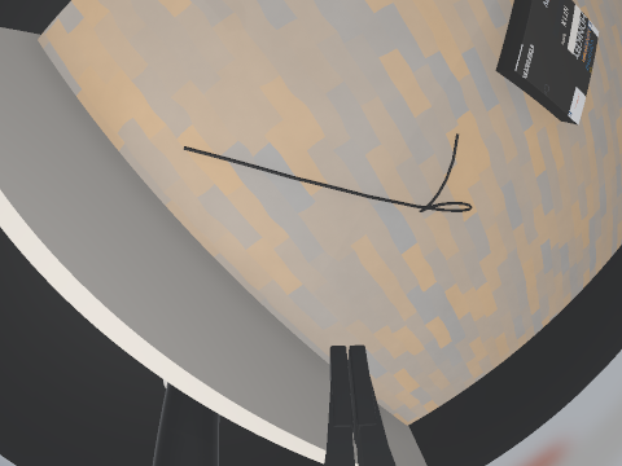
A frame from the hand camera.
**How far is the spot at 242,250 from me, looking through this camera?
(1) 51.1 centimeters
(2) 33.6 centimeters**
2

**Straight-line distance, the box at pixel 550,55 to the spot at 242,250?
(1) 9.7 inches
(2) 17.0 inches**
2

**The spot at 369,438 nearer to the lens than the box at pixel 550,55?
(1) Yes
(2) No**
1

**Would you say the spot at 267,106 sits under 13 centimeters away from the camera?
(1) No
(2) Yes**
1

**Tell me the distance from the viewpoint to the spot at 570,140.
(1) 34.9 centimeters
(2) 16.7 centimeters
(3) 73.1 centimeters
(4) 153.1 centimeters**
1

